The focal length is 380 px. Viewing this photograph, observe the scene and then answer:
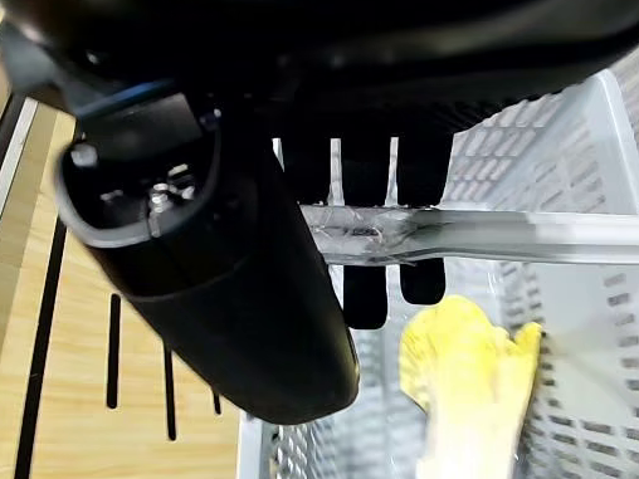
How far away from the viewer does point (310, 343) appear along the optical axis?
7.4cm

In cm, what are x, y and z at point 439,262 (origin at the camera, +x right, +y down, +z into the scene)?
(4.5, 0.8, 14.0)

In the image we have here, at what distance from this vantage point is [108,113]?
53 mm

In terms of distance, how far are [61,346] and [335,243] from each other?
52.9 cm

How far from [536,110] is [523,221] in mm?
199

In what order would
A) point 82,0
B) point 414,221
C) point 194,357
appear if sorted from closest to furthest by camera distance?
point 82,0, point 194,357, point 414,221

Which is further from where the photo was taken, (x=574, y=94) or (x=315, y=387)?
(x=574, y=94)

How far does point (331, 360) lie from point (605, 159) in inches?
9.32

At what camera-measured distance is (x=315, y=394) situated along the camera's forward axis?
0.277 feet

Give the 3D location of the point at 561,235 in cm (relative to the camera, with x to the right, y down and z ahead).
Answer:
(7.3, -0.1, 11.3)

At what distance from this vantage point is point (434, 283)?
5.79 inches

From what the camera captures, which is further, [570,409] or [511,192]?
[511,192]

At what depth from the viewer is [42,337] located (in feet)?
1.59

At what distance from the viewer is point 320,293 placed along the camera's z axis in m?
0.07

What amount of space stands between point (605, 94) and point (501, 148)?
83mm

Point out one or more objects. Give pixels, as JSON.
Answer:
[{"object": "yellow-green leafy vegetable", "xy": [466, 414]}, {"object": "grey basket", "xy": [635, 357]}]

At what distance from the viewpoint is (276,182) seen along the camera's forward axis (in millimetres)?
63

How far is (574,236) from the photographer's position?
11.3 cm
